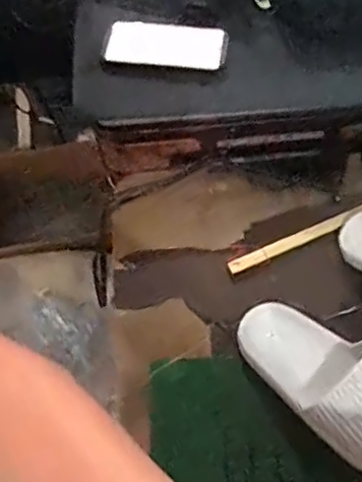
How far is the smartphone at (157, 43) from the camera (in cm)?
82.3
